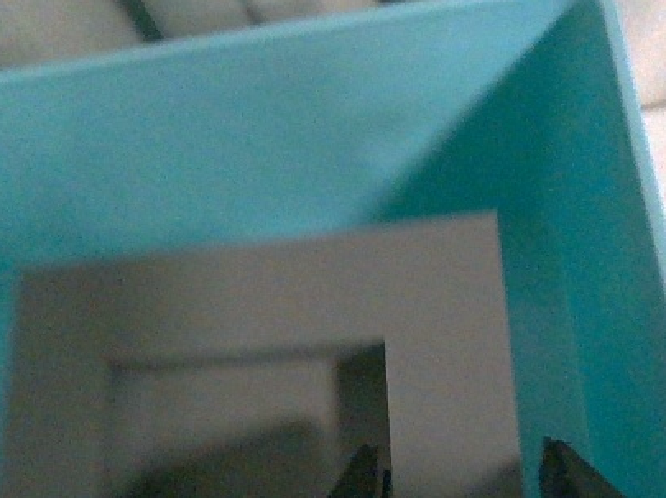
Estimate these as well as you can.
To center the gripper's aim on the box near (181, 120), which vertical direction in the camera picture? up
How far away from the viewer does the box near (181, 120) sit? approximately 20.6 centimeters
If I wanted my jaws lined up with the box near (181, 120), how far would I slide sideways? left 7.1 centimeters
